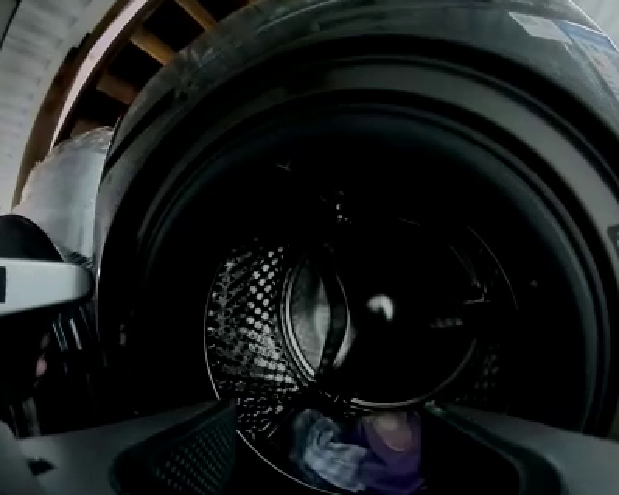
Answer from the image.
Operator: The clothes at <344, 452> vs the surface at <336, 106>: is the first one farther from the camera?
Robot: Yes.
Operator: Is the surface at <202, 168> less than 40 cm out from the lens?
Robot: Yes.
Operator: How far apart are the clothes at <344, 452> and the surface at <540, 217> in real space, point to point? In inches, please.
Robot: 12.1
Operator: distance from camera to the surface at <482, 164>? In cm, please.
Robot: 10.6
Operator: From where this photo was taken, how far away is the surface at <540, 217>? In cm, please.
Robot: 9.0
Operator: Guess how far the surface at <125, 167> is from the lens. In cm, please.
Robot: 22.6
